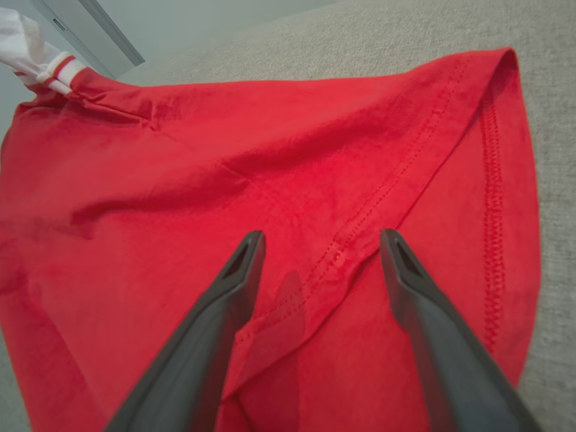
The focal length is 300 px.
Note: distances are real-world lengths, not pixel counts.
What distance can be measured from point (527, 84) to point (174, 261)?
177 mm

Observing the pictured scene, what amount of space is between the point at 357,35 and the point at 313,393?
222mm

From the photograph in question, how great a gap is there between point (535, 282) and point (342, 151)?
0.088 m

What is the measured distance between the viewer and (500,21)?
14.7 cm

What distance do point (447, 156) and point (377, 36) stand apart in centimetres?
12.6

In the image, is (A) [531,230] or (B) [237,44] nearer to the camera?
(A) [531,230]

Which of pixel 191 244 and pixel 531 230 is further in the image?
pixel 191 244

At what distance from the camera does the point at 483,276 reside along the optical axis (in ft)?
0.283

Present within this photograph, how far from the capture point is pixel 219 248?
14.0 cm

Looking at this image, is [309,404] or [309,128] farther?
[309,128]

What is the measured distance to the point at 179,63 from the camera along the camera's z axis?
1.174 feet

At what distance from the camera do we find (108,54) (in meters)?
0.866

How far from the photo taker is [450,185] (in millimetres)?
107

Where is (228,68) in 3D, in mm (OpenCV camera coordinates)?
(-54, -135, 273)

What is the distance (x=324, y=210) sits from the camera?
0.125 metres

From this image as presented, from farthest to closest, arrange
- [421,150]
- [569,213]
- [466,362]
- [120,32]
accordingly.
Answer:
[120,32] > [421,150] > [569,213] > [466,362]

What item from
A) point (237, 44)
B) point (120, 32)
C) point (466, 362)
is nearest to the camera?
point (466, 362)

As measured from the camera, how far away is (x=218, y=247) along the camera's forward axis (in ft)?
0.460

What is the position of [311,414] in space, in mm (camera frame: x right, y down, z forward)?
(7, 62, 92)

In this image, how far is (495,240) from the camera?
90mm

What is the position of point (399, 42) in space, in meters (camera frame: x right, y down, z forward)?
(0.069, -0.108, 0.175)

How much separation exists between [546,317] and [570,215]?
1.31 inches

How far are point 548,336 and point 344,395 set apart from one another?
0.059 meters
